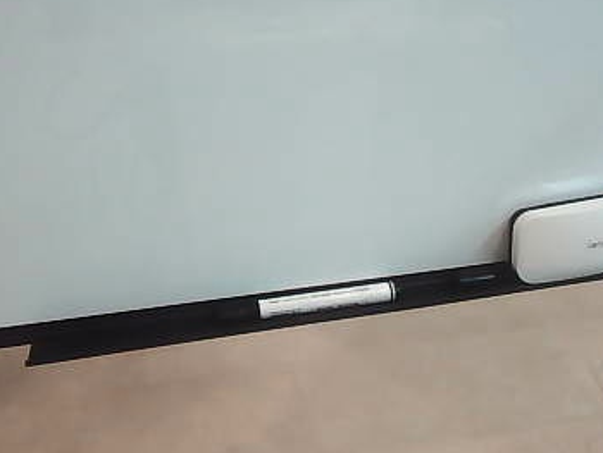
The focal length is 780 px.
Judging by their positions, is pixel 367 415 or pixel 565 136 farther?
pixel 367 415

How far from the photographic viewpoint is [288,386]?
1.611 meters

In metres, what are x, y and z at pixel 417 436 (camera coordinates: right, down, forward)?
(0.219, 0.397, 1.460)

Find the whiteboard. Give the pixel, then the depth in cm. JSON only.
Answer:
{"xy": [204, 30], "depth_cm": 50.4}

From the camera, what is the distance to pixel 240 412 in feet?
5.076

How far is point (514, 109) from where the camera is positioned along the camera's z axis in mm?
579

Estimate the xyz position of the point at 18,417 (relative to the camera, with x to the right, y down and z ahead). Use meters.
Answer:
(-0.553, 0.375, 1.557)

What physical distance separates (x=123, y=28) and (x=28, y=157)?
0.104 m

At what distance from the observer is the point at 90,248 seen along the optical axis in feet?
1.808

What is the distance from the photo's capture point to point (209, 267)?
1.896ft

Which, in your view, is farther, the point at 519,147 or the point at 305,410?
the point at 305,410

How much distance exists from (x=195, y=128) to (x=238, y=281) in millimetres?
124

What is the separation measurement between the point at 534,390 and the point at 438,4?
1.208m

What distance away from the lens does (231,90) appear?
525mm

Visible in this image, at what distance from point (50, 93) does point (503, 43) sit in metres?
0.310

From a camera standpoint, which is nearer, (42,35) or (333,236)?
(42,35)

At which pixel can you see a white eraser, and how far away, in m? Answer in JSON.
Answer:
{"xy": [590, 235], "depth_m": 0.608}

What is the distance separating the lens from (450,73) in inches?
21.87

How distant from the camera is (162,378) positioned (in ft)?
5.446
